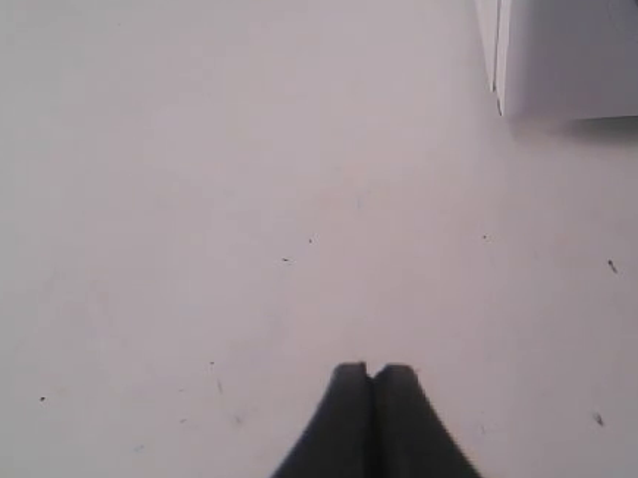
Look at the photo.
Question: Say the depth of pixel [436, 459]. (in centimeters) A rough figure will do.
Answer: about 9 centimeters

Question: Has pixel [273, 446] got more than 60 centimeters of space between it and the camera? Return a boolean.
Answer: false

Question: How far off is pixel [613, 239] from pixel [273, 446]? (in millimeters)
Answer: about 166 millimeters

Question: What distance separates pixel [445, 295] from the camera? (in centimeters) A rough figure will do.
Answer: about 29 centimeters

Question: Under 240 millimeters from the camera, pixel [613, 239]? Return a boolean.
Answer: false

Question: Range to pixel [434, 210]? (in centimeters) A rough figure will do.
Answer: about 33 centimeters

